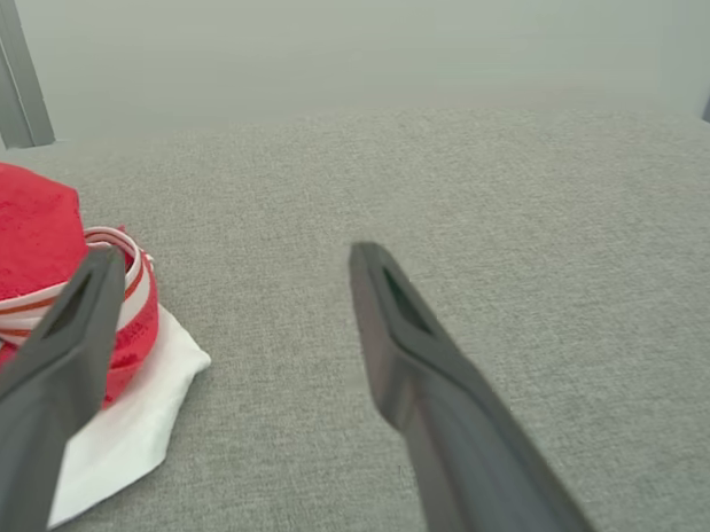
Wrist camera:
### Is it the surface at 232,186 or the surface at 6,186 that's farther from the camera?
the surface at 232,186

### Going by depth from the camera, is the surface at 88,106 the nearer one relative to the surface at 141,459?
no

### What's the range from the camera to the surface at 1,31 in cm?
60.2cm

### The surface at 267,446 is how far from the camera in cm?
21.5cm

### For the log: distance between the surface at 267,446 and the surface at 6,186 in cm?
15.4cm

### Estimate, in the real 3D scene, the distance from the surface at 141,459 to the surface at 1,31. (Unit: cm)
65.0cm

